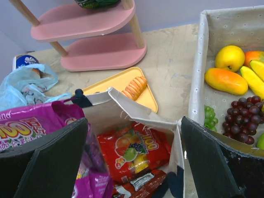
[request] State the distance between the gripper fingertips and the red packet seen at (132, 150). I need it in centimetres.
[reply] 27.1
